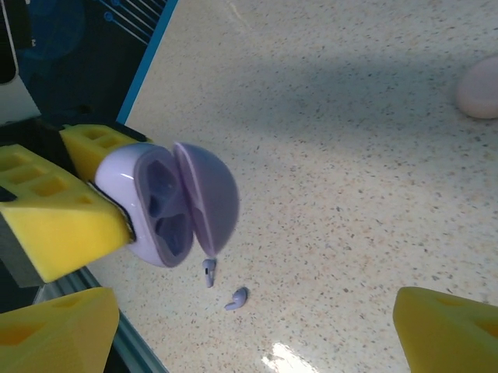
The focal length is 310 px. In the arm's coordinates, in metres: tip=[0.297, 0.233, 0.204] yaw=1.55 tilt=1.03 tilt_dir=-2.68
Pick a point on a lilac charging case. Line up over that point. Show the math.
Lilac charging case: pixel (167, 205)
Where the gripper would land: (405, 311)
Gap right in the picture ≈ -0.025 m
Gap up in the picture ≈ 0.032 m
Picture right, in the arm's axes = (cos(yaw), sin(yaw)) = (cos(1.55), sin(1.55)) = (0.021, 1.000)
Picture up, in the arm's axes = (-sin(yaw), cos(yaw)) = (-1.000, 0.021)
Move = gap right × picture right + gap up × picture up = -0.025 × (0.021, 1.000) + 0.032 × (-1.000, 0.021) = (-0.033, -0.024) m
Target = tip + move = (0.297, 0.233) + (-0.033, -0.024) = (0.264, 0.209) m
Distance to move = √((-0.033)² + (-0.024)²) = 0.041 m
Lined up before moving (within 0.02 m)? 0.041 ≥ 0.02, so no
